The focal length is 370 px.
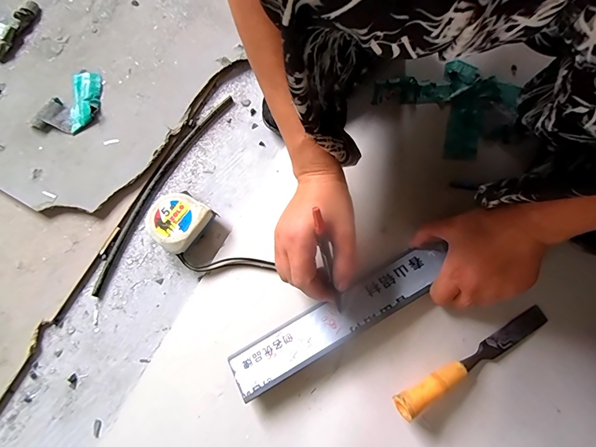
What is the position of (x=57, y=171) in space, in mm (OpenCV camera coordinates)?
(-318, -68, 484)

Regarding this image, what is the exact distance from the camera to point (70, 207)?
46.6 cm

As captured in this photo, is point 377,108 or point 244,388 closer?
point 244,388

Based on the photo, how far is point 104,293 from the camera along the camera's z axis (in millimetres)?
442

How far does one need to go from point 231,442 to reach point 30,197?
0.39 meters

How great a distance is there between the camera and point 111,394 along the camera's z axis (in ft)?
1.33

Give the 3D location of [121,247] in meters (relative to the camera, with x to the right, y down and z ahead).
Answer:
(-0.220, 0.030, 0.457)

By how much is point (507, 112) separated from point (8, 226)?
0.67m

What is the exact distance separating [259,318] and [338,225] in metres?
0.15

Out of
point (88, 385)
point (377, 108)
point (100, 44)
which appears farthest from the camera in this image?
point (100, 44)

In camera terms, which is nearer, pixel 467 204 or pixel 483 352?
pixel 483 352

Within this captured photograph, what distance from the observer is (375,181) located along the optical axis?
1.542ft

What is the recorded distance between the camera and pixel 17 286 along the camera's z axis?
1.455ft

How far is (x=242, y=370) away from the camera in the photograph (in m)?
0.39

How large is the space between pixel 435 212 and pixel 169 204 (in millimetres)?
322

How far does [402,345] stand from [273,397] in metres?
0.15

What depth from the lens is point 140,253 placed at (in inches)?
17.97

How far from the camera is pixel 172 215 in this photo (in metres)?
0.44

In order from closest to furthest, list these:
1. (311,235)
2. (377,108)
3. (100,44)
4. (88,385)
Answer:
(311,235) → (88,385) → (377,108) → (100,44)

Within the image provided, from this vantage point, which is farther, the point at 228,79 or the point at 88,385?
the point at 228,79

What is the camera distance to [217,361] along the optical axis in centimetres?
40.8

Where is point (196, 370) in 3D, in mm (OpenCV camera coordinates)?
(-114, 164, 408)

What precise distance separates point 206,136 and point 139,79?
5.46 inches
